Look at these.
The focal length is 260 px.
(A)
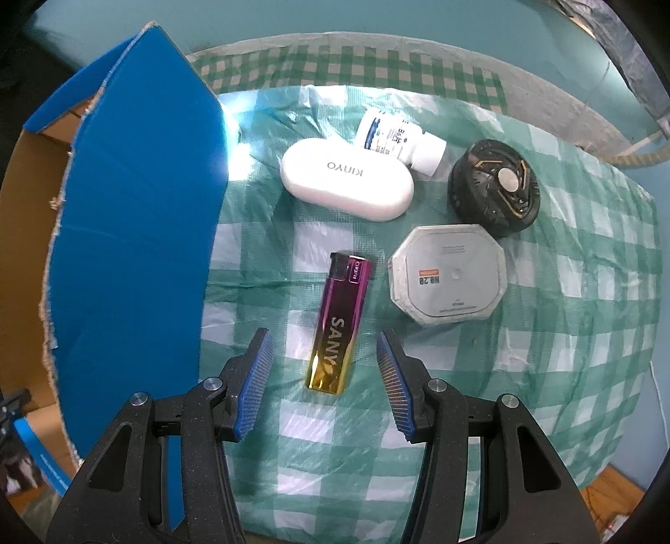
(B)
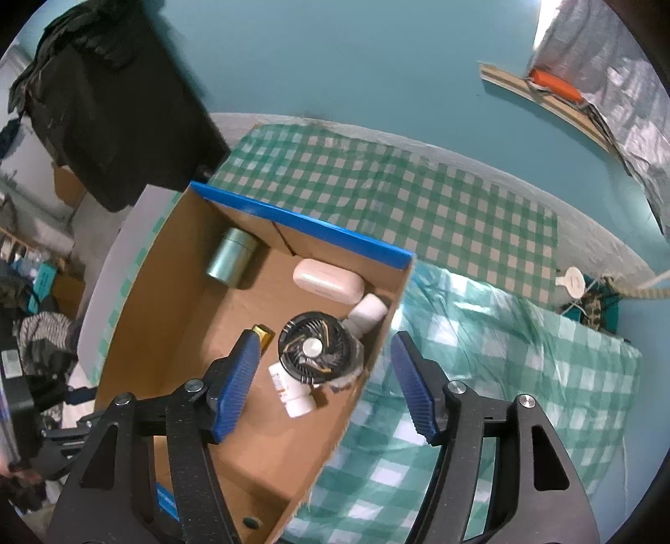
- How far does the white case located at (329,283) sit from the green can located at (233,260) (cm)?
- The white case located at (329,283) lies at a distance from the green can located at (233,260) of about 11.2cm.
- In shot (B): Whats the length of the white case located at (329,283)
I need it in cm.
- From one end to the other, the white case located at (329,283) is roughly 7.5cm.
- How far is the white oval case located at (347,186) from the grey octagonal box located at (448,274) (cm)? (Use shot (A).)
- In the real scene, the white oval case located at (347,186) and the grey octagonal box located at (448,274) are separated by 6.8cm, point to point.
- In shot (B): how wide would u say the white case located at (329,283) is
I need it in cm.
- To grasp the white case located at (329,283), the gripper must open about 3.4cm.
